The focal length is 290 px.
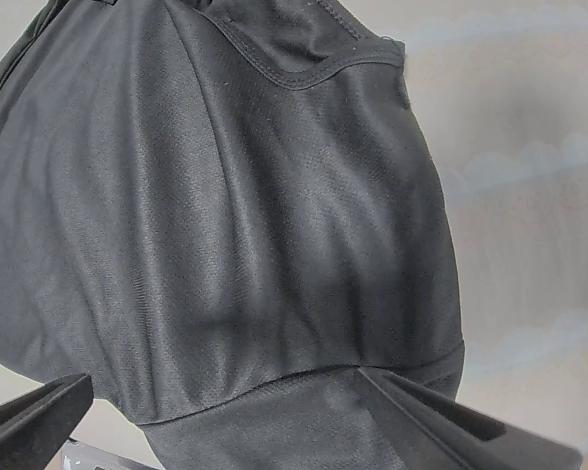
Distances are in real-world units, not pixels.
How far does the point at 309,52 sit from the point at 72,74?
194 millimetres

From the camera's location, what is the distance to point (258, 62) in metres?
0.14

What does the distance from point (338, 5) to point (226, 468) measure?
0.24 metres

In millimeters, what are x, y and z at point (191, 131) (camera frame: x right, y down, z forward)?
(-54, -57, 144)

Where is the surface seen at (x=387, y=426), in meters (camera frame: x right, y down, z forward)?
(0.031, 0.056, 0.077)

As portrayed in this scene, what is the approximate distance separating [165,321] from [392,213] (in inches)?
4.63

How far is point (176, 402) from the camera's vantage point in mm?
124

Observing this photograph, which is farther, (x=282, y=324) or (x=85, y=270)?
(x=85, y=270)

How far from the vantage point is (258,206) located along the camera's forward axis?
124 millimetres

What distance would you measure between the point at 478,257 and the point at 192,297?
132mm

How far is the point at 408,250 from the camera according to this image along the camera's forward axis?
118mm

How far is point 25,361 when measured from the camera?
0.505 feet

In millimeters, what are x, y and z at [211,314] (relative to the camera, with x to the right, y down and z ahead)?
(-38, 38, 128)

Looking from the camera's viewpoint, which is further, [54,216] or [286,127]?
[54,216]

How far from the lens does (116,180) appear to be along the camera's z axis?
0.15m

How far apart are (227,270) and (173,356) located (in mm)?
53

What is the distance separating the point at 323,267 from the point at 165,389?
10.0 centimetres

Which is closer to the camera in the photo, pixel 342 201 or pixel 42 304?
pixel 342 201

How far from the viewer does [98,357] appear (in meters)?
0.14

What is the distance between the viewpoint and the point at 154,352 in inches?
5.12

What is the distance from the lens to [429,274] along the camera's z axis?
11.5 centimetres
